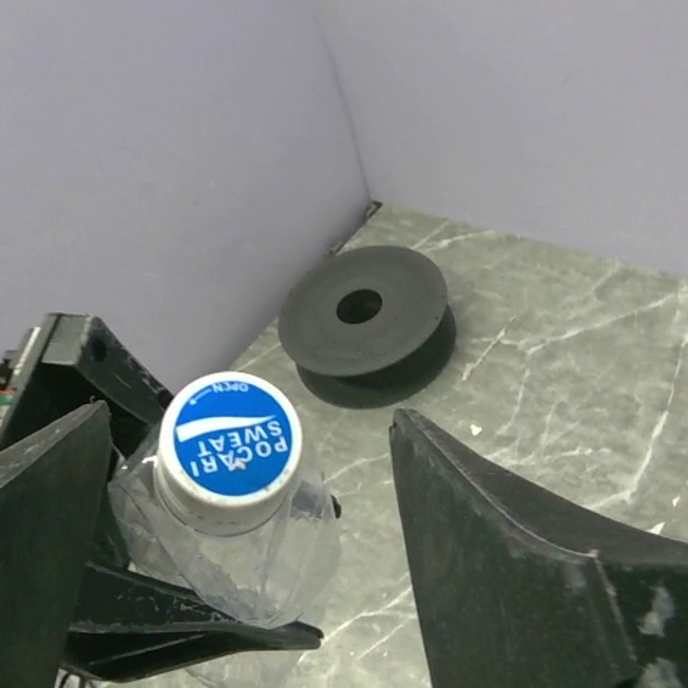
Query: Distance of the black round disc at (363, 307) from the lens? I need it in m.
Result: Somewhere near 0.738 meters.
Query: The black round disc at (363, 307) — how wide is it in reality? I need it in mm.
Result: That'd be about 185 millimeters.
